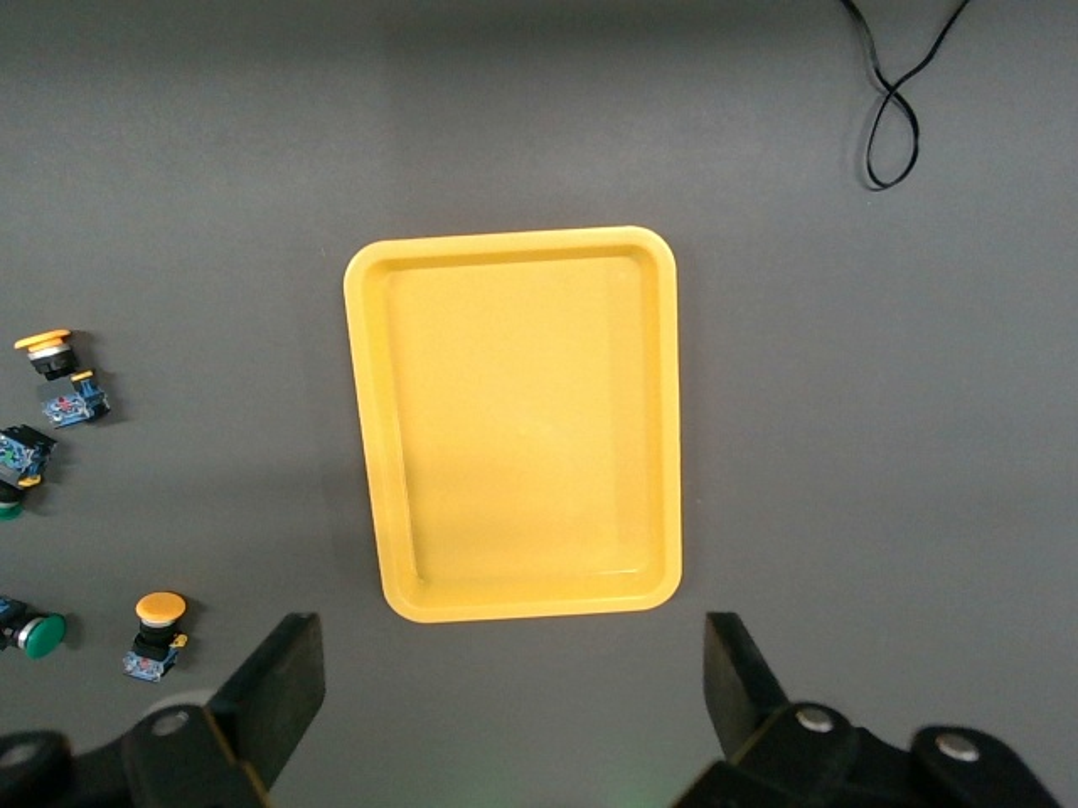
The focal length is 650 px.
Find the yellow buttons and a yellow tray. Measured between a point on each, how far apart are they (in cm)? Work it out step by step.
Yellow buttons: at (51, 352), depth ~ 53.7 cm
Yellow tray: at (507, 241), depth ~ 51.5 cm
Offset across the image ~ 39.1 cm
Depth offset = 53.7 - 51.5 = 2.2 cm
Straight-line distance = sqrt(offset across the image**2 + depth offset**2) = sqrt(39.1**2 + 2.2**2) = 39.2 cm
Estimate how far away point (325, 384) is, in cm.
56.6
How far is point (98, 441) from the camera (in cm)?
57.9
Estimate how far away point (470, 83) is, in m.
0.513
